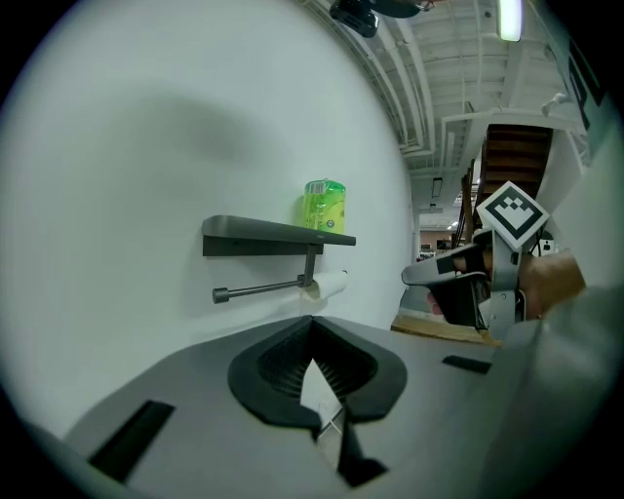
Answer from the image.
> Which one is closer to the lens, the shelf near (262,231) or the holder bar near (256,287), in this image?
The shelf
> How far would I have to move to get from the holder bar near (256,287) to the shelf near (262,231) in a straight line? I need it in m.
0.072 m
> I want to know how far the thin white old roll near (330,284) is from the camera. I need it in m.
0.253 m
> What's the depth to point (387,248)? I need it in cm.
92.3 cm
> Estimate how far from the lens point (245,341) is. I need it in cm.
6.7 cm
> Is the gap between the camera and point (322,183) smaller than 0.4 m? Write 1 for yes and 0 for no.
1
